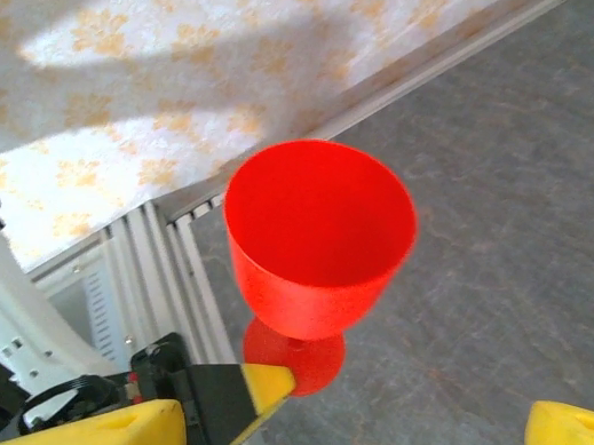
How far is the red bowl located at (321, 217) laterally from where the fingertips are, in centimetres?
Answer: left 1.8 centimetres
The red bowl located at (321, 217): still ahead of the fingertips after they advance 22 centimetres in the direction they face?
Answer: nope
